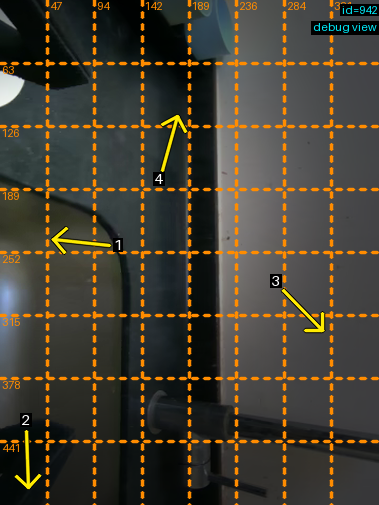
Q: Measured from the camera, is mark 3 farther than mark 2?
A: Yes.
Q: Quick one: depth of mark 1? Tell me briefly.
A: I'd say 33.6 centimeters.
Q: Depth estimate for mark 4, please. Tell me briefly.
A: Mark 4 sits about 48.4 centimeters away.
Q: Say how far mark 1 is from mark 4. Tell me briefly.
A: It's about 26.0 centimeters.
